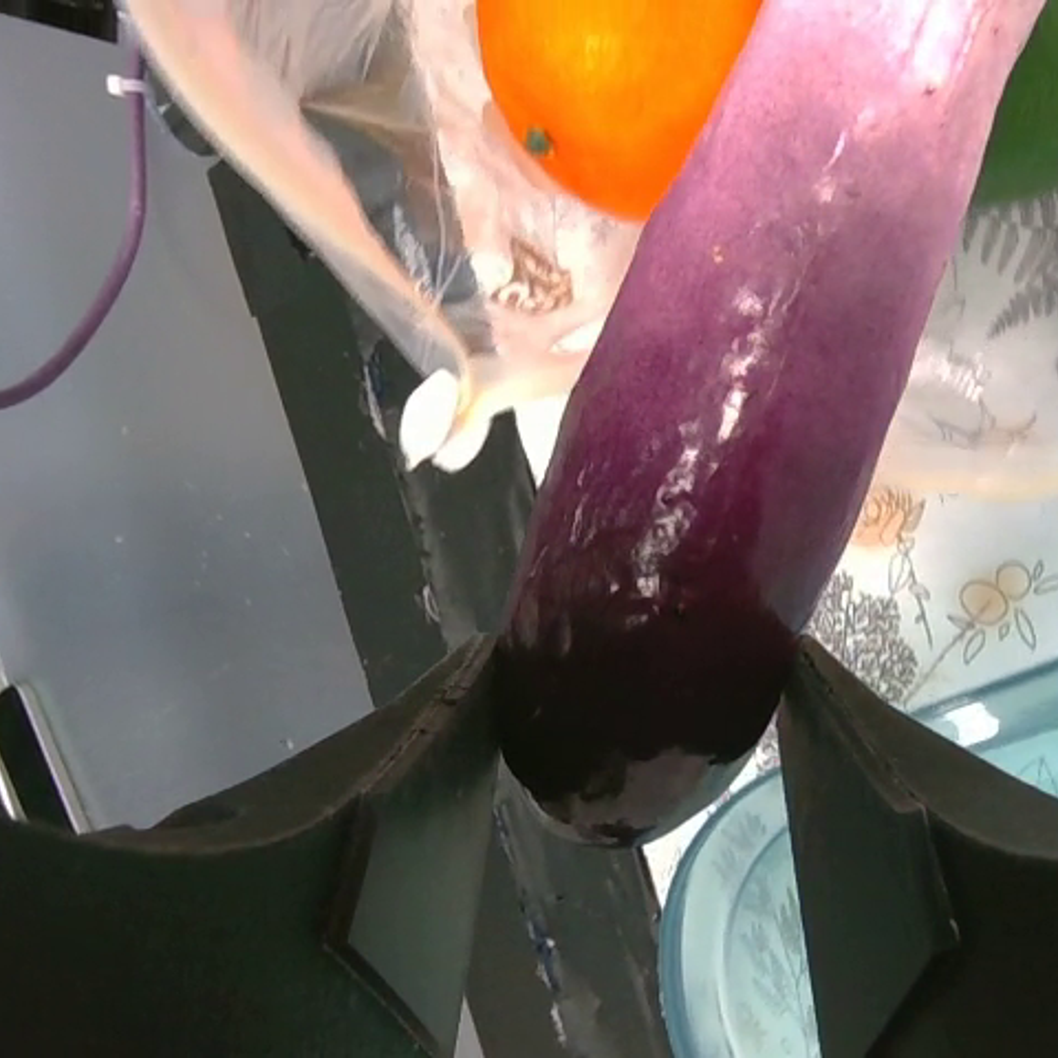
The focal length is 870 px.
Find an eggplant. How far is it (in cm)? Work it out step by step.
Pixel: (741, 384)
Endpoints: (597, 342), (881, 446)
Size in the image = √((881 - 597)² + (446 - 342)²) = 302 px
Physical size ≈ 4.0 cm
Distance from the camera = focal length × physical size / size in the image = 870 × 4.0 / 302 = 11.5 cm
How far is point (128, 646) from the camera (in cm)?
49.0
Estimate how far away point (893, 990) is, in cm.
7.3
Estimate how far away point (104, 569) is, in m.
0.487
